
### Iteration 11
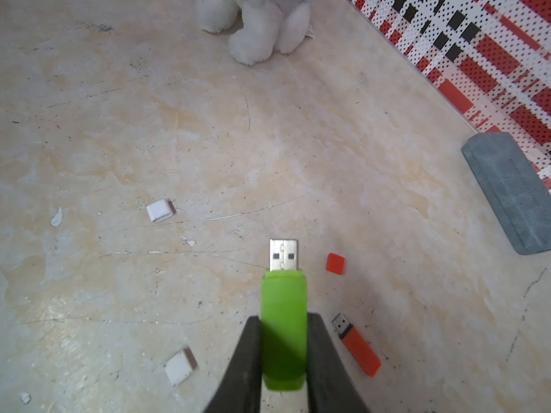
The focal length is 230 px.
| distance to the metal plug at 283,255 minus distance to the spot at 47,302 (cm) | -9 |
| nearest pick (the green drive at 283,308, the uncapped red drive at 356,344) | green drive |
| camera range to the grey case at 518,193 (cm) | 29 |
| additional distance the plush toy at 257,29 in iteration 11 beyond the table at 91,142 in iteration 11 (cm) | 5 |
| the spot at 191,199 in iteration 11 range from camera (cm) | 24 |

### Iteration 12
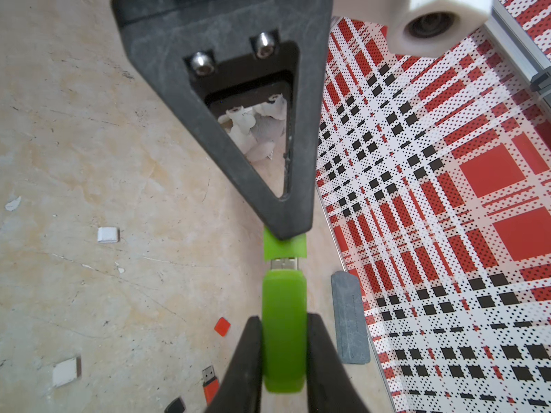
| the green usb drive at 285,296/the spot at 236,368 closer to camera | spot at 236,368 |
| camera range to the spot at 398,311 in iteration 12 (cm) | 53 |
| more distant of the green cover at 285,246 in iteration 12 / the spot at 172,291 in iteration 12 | spot at 172,291 in iteration 12 |
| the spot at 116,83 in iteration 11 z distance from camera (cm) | 28 |
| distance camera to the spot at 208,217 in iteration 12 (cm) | 39 |
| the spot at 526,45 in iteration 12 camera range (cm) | 35 |
